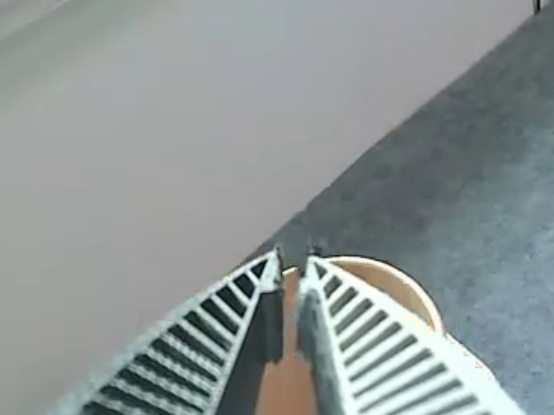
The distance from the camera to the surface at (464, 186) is 51.2 cm.
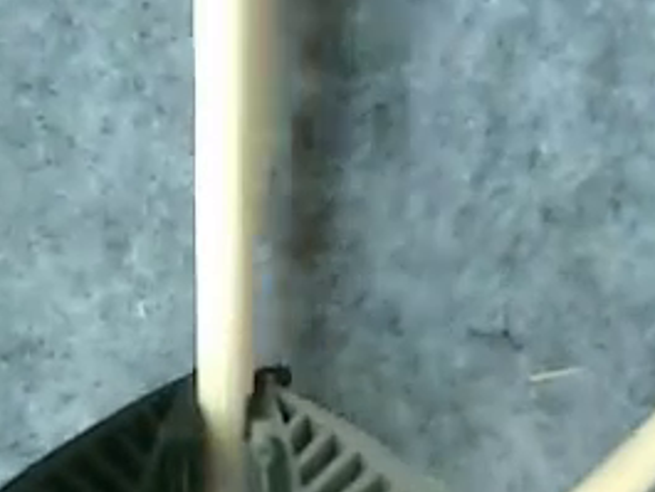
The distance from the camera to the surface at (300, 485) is 10.7 cm.
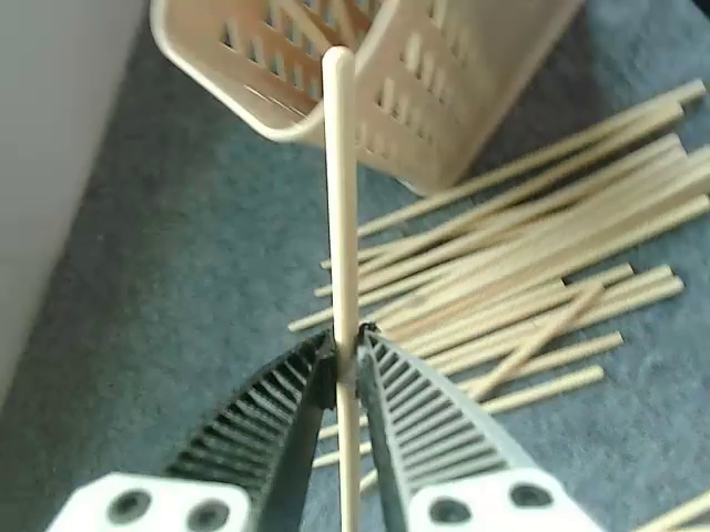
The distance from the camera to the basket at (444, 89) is 20.4 cm.
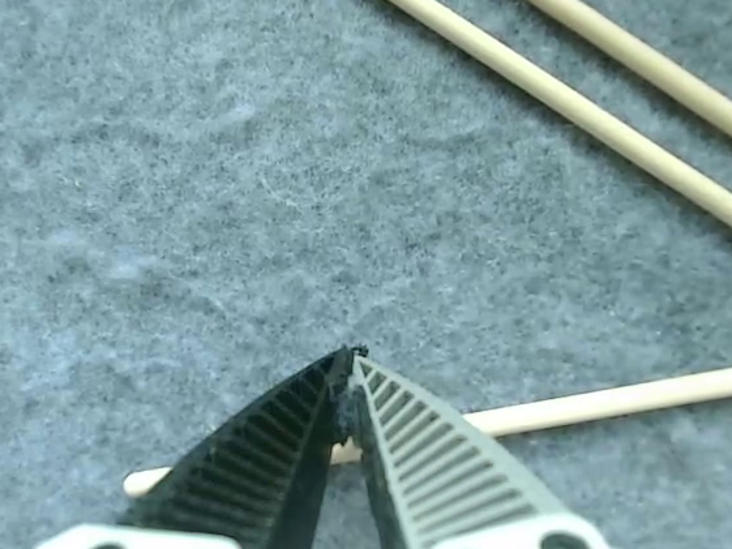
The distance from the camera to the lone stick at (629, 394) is 12.3 cm.
